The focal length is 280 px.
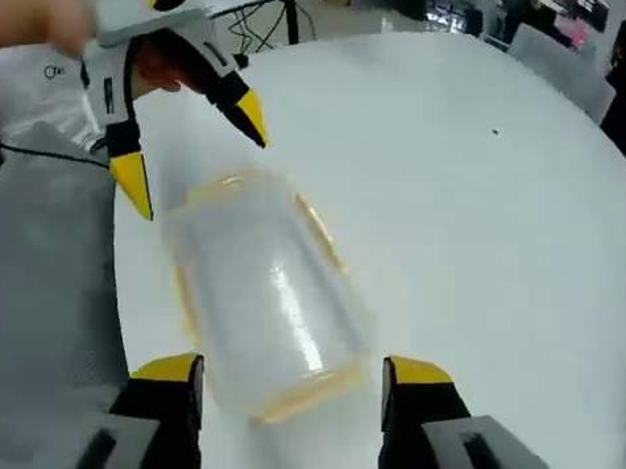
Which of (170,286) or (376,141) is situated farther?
(376,141)

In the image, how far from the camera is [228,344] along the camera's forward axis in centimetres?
22.6

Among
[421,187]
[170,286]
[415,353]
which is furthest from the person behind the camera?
[421,187]

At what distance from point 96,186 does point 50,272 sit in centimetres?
18.3

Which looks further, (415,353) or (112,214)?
(112,214)

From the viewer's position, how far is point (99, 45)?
104 mm

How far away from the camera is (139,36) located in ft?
0.418

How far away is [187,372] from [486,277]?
27.5 cm

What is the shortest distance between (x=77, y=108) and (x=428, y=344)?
979mm

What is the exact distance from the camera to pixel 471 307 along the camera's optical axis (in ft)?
0.754

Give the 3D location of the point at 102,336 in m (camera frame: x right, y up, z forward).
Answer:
(-0.228, -0.118, 0.227)

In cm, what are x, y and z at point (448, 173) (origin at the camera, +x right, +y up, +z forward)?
(17.6, 7.6, 32.2)

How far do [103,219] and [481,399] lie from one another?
505 mm

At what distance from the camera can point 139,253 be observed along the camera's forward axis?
0.281 m

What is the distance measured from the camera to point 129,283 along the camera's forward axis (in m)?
0.259

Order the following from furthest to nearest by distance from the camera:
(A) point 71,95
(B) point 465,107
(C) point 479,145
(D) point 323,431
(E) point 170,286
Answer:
(A) point 71,95 > (B) point 465,107 > (C) point 479,145 > (E) point 170,286 > (D) point 323,431

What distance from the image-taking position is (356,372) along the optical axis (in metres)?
0.209

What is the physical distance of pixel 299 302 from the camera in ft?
0.807

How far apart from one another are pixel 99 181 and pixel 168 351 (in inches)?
12.09

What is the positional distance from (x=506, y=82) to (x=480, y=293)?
591 mm

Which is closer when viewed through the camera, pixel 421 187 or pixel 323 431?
pixel 323 431

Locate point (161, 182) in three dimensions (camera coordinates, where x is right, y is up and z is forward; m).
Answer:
(-0.210, 0.072, 0.342)

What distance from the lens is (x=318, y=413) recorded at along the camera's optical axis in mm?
192
